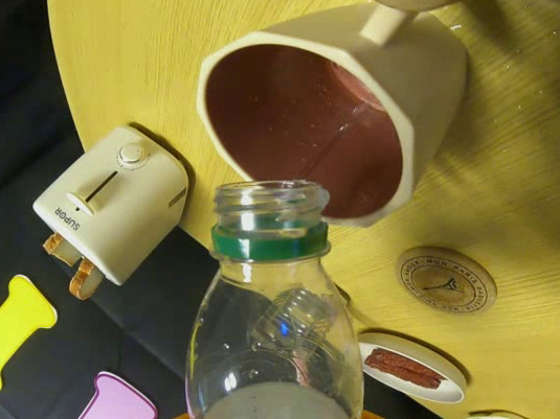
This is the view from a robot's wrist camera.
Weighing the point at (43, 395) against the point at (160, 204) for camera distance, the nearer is the point at (160, 204).
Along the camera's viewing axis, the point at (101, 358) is 0.558 m out.
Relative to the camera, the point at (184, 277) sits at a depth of 0.664 m.
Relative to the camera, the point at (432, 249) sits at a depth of 0.256 m.
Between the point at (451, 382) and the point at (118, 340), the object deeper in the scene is the point at (118, 340).
